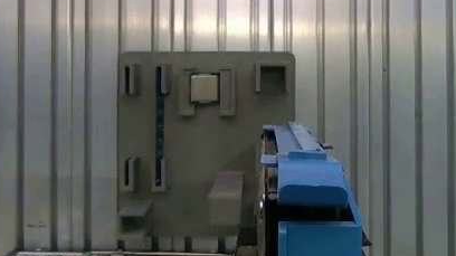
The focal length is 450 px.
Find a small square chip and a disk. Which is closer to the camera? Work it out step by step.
Small square chip: at (205, 87), depth ≈ 51.7 cm
Disk: at (312, 249), depth ≈ 11.0 cm
Compare the depths: 11.0 < 51.7
Answer: disk
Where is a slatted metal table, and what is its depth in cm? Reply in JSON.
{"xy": [452, 83], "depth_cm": 54.4}
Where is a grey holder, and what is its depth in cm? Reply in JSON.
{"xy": [170, 173], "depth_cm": 52.2}
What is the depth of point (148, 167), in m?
0.519
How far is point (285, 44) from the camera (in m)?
0.539
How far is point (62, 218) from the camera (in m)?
0.524
